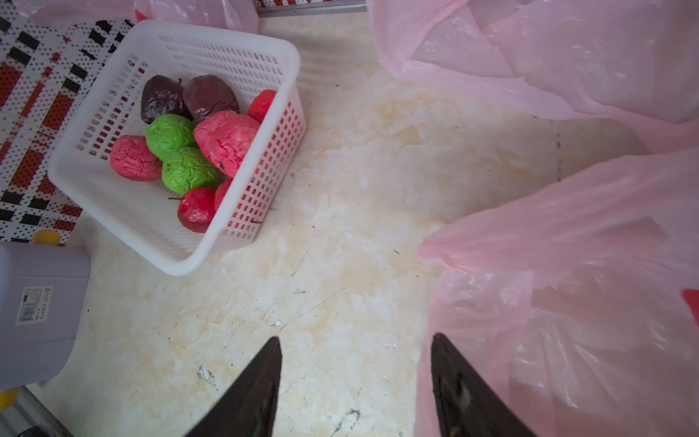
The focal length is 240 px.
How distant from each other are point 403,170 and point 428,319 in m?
0.16

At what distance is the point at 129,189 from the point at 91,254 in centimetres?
16.5

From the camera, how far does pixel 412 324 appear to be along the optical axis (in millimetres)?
262

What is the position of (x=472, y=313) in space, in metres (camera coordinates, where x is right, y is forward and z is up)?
(0.125, 0.247, -0.090)

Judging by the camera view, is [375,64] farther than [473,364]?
Yes

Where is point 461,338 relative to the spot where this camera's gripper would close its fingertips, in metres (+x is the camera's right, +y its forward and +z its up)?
(0.113, 0.150, -0.062)

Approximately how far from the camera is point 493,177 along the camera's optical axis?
0.28 metres

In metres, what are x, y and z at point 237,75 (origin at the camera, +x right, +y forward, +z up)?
(-0.154, 0.340, 0.183)

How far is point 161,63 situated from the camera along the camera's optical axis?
0.42m

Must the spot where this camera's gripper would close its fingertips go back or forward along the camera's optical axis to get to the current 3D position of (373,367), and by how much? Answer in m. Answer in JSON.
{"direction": "forward", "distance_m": 0.166}

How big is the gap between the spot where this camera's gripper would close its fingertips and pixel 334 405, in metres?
0.22

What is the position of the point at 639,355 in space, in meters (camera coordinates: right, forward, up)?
(0.248, 0.208, -0.110)

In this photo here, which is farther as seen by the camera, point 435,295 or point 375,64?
point 375,64

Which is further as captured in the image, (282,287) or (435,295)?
(282,287)

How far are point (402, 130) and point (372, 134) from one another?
4.1cm

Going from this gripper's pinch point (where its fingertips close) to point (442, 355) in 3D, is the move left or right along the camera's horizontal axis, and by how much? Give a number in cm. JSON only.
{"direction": "right", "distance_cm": 3.2}

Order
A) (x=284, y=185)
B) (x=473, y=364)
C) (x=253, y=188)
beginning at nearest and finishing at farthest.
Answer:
(x=473, y=364) → (x=253, y=188) → (x=284, y=185)

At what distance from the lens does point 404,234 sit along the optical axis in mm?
289

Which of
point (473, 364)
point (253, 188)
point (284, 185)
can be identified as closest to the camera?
point (473, 364)

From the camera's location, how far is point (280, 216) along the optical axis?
1.123ft

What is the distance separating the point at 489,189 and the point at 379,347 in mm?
203

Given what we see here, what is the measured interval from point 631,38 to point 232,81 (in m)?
0.46

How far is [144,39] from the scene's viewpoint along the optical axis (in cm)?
39.0

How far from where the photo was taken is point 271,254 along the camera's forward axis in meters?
0.33

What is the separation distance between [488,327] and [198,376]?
353 mm

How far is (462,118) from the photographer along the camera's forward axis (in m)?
0.30

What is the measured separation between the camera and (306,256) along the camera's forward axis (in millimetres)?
316
